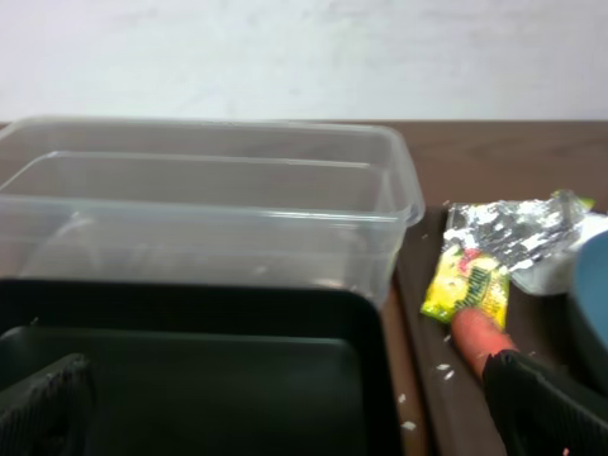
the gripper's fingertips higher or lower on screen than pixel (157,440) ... Higher.
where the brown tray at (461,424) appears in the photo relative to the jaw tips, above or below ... Below.
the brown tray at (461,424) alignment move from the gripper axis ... 0.097 meters right, then 0.131 meters down.
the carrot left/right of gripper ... Right.
